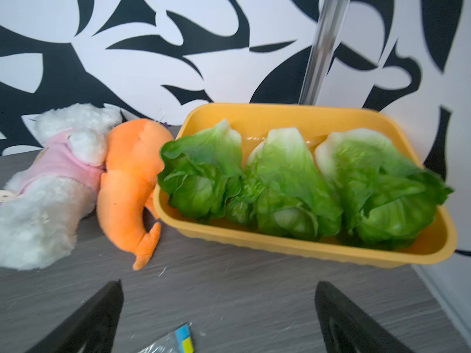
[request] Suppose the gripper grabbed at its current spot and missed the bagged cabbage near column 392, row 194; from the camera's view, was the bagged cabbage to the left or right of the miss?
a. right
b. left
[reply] a. right
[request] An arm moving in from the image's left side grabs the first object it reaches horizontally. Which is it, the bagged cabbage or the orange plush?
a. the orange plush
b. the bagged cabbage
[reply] a. the orange plush
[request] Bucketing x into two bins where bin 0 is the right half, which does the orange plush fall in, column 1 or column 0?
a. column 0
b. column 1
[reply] b. column 1
